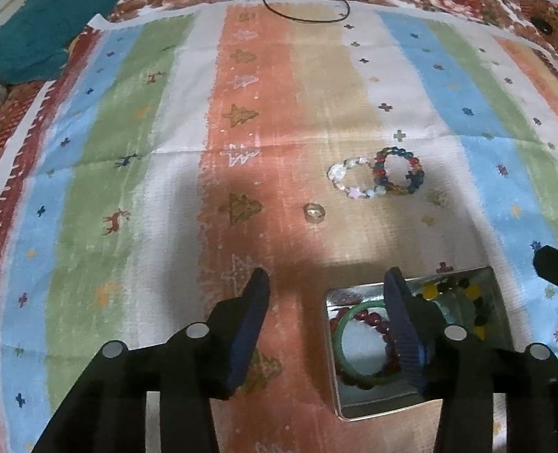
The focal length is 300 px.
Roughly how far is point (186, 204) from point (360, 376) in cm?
22.5

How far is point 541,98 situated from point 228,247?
2.192 ft

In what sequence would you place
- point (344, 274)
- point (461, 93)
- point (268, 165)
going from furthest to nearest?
point (461, 93), point (268, 165), point (344, 274)

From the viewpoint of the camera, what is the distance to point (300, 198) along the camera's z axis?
0.966 feet

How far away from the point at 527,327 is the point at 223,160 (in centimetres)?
37.5

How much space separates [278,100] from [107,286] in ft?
0.963

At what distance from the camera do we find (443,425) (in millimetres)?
42

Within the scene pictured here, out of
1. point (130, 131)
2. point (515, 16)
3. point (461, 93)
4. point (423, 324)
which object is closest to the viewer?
point (423, 324)

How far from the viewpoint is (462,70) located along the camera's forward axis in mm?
409

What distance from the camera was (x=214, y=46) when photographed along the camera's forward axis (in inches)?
16.39

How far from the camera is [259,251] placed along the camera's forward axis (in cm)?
26.6

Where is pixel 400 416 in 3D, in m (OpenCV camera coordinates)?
(0.093, 0.161, 0.195)

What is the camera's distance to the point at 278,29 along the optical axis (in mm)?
439

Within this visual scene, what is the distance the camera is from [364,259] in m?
0.266

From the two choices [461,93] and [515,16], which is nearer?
[461,93]

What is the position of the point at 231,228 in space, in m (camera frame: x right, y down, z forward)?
(-0.044, 0.002, 0.277)

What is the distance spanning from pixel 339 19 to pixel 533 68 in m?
0.511

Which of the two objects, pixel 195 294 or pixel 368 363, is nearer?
pixel 368 363

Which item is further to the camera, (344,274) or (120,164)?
(120,164)

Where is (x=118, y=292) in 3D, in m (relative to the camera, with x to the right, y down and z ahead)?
(-0.153, 0.064, 0.248)

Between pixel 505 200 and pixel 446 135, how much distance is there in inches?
4.59

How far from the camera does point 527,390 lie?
4.3 centimetres

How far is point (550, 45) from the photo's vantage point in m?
0.523
